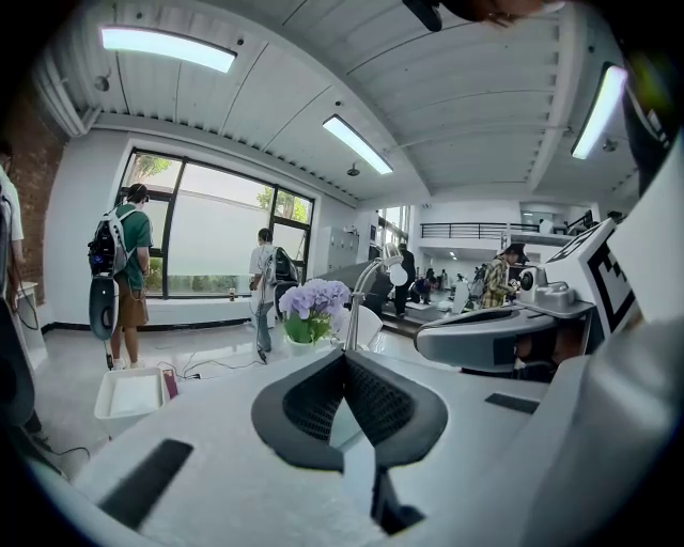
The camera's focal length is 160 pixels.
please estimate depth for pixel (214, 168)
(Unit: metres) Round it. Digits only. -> 1.9
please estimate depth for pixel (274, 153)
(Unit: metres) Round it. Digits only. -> 2.2
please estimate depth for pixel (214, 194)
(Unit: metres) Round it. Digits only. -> 2.1
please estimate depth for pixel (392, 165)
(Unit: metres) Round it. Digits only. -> 2.3
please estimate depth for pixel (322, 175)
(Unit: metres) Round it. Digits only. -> 2.9
